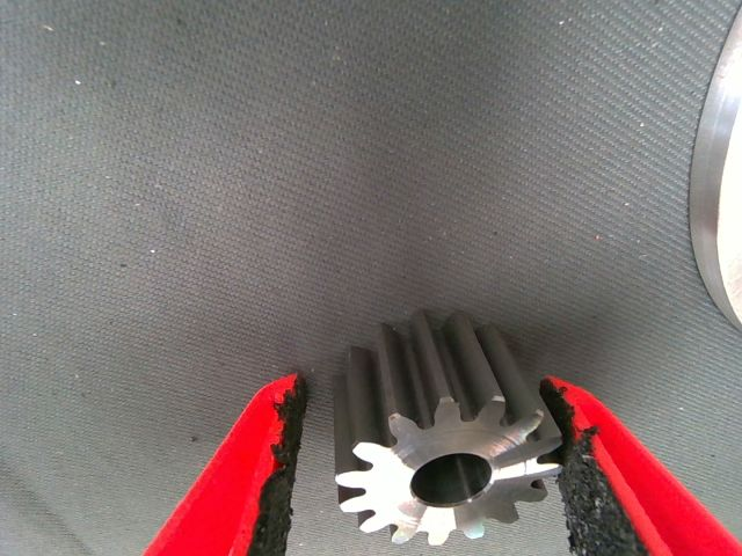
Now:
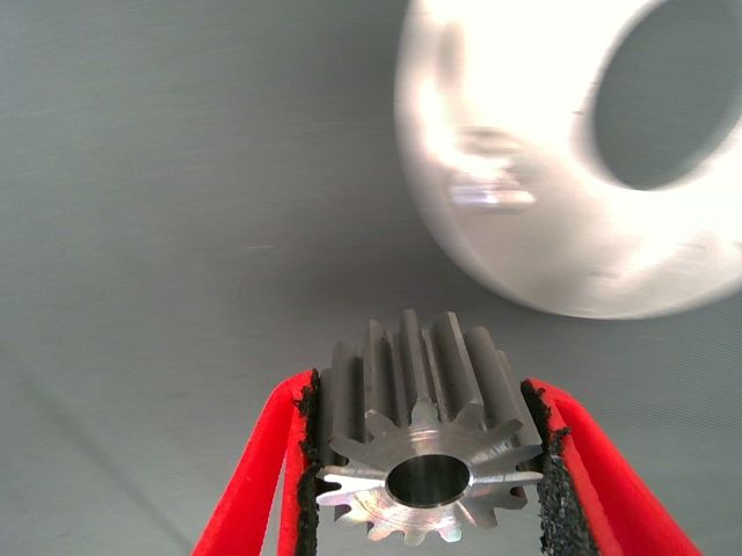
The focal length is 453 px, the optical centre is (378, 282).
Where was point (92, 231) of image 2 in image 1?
[103, 189]
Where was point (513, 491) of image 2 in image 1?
on the gripper
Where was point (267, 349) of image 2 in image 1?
hidden
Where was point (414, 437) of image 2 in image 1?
moved
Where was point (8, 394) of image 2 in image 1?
out of view
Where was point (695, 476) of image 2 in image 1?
out of view
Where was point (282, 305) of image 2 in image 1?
hidden
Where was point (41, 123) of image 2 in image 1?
out of view
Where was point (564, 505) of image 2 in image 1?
on the gripper
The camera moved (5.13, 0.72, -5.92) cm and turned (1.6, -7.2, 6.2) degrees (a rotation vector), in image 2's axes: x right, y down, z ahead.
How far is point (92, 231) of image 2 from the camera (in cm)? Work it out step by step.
In image 1: (103, 189)
Lens distortion: small
Without the rotation = (103, 189) rotated by (-1.6, 7.2, -6.2) degrees = (170, 233)
Parallax in x = 170 - 92 = 78 px
Pixels from centre = 170 - 378 = -208 px
Depth = (focal length * move right - pixels from centre * move ahead) / parallax = (453 * 5.13 - (-208) * (-5.92)) / 78 = (2323.89 - 1231.36) / 78 = 1092.53 / 78 = 14.0 cm
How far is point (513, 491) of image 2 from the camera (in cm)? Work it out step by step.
In image 1: it moves with the camera, so can't triangulate
Depth ~ 8.6 cm
